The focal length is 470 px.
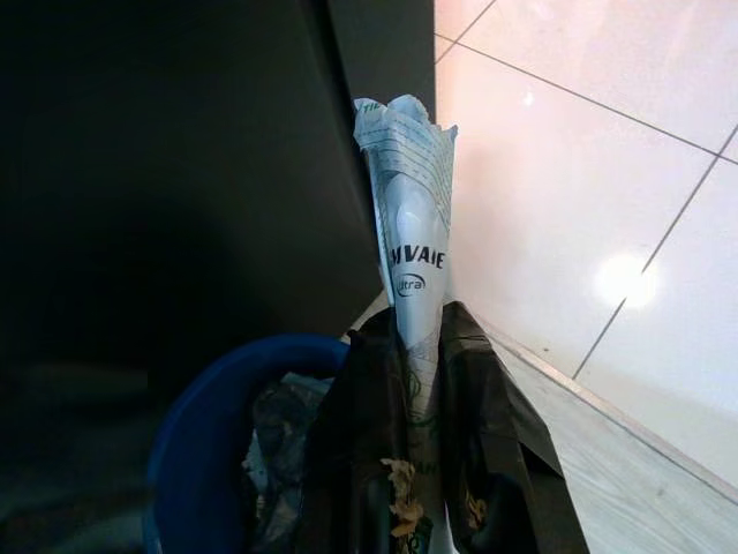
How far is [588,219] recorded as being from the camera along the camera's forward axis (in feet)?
2.714

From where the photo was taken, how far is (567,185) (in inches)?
33.81

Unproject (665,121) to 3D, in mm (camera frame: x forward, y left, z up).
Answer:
(878, -559, 285)

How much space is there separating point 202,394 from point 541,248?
603 millimetres

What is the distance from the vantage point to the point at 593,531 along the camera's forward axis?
0.631 m

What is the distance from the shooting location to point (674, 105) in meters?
0.889

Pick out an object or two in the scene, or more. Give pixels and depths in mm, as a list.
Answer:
- pale wrapper (409, 247): 82 mm

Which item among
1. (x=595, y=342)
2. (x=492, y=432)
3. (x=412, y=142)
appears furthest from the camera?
(x=595, y=342)

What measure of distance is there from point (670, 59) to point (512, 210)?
1.529 feet

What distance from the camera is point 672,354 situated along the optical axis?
0.715 meters

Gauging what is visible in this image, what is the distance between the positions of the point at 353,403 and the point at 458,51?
108.7cm

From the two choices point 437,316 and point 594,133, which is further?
point 594,133

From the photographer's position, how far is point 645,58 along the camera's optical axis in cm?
93.7

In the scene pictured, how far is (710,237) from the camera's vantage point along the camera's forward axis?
784 mm

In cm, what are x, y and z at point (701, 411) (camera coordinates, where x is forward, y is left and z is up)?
(67.6, -48.1, -20.0)

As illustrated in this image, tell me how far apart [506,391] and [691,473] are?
2.449 ft

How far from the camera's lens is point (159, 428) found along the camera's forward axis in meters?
0.464

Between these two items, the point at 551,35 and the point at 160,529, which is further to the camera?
the point at 551,35
